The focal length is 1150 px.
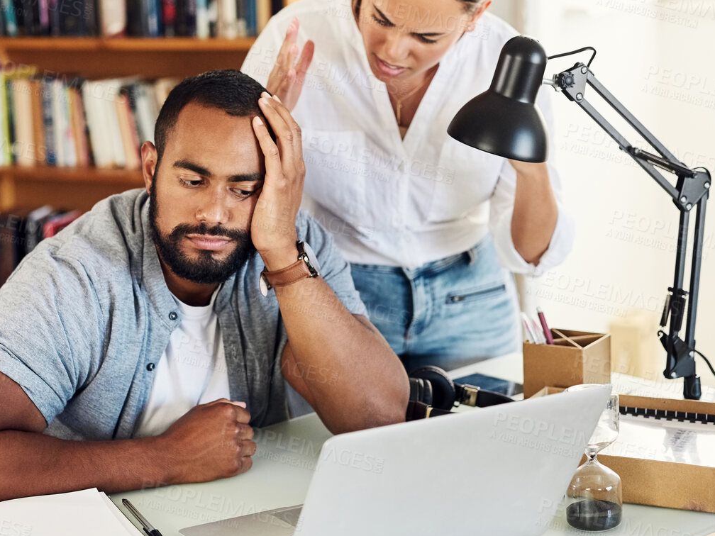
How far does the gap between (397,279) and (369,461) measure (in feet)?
3.38

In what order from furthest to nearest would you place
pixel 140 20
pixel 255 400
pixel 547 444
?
pixel 140 20 > pixel 255 400 > pixel 547 444

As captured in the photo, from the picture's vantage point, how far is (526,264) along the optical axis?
80.7 inches

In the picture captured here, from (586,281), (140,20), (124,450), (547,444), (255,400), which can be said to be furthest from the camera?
(586,281)

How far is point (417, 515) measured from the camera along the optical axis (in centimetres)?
115

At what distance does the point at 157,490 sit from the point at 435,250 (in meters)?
0.86

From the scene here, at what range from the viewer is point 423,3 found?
1.75 m

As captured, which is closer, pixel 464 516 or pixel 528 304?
pixel 464 516

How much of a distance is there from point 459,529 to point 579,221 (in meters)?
2.44

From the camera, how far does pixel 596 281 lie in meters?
3.73

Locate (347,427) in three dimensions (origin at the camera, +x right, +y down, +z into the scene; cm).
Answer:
(-1, 22, 160)

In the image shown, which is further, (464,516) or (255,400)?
(255,400)

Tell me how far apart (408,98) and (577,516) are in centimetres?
95

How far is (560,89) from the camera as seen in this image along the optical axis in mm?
1560

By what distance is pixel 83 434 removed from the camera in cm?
155

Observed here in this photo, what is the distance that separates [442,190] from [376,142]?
5.7 inches

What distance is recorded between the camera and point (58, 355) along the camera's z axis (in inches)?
57.1

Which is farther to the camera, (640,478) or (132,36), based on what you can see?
(132,36)

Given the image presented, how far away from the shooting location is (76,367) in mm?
1489

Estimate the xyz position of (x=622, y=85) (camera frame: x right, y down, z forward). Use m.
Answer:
(0.82, -0.57, 3.60)

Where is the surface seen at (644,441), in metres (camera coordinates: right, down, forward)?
(0.37, 0.22, 1.50)

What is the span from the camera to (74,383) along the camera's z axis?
1.50 metres

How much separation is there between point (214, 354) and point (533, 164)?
1.99 feet
